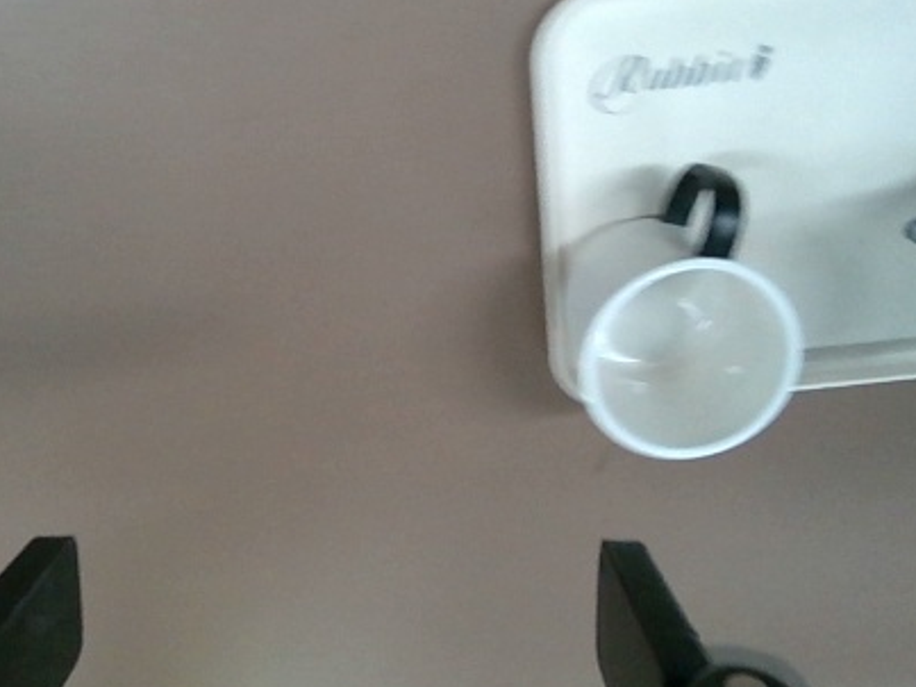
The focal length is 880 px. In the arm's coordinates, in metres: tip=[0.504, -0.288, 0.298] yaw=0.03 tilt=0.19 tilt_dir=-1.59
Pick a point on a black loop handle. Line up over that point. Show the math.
Black loop handle: at (701, 176)
Going straight down, the gripper lands at: (377, 212)
Offset right in the image ≈ 0.148 m
Offset up in the image ≈ 0.025 m
Image right, in the arm's axes = (cos(yaw), sin(yaw)) = (cos(0.03), sin(0.03)) = (1.000, 0.030)
Image up, in the arm's axes = (-sin(yaw), cos(yaw)) = (-0.030, 1.000)
Move = offset right × image right + offset up × image up = 0.148 × (1.000, 0.030) + 0.025 × (-0.030, 1.000) = (0.147, 0.029) m
Target = tip + move = (0.504, -0.288) + (0.147, 0.029) = (0.651, -0.259) m
Length of the move = √(0.147² + 0.029²) = 0.150 m
Lined up before the move (within 0.02 m)? 0.150 ≥ 0.02, so no
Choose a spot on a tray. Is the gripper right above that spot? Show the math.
Tray: at (833, 83)
Going straight down, the gripper lands at: (377, 212)
Offset right in the image ≈ 0.225 m
Offset up in the image ≈ 0.061 m
Image right, in the arm's axes = (cos(yaw), sin(yaw)) = (cos(0.03), sin(0.03)) = (1.000, 0.030)
Image up, in the arm's axes = (-sin(yaw), cos(yaw)) = (-0.030, 1.000)
Move = offset right × image right + offset up × image up = 0.225 × (1.000, 0.030) + 0.061 × (-0.030, 1.000) = (0.223, 0.068) m
Target = tip + move = (0.504, -0.288) + (0.223, 0.068) = (0.727, -0.220) m
Length of the move = √(0.223² + 0.068²) = 0.233 m
Lined up (within 0.02 m)? 0.233 ≥ 0.02, so no
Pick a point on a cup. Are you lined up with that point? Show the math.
Cup: at (687, 344)
Going straight down, the gripper lands at: (377, 212)
Offset right in the image ≈ 0.164 m
Offset up in the image ≈ -0.076 m
Image right, in the arm's axes = (cos(yaw), sin(yaw)) = (cos(0.03), sin(0.03)) = (1.000, 0.030)
Image up, in the arm's axes = (-sin(yaw), cos(yaw)) = (-0.030, 1.000)
Move = offset right × image right + offset up × image up = 0.164 × (1.000, 0.030) + (-0.076) × (-0.030, 1.000) = (0.166, -0.071) m
Target = tip + move = (0.504, -0.288) + (0.166, -0.071) = (0.670, -0.359) m
Length of the move = √(0.166² + (-0.071)²) = 0.181 m
Lined up (within 0.02 m)? 0.181 ≥ 0.02, so no
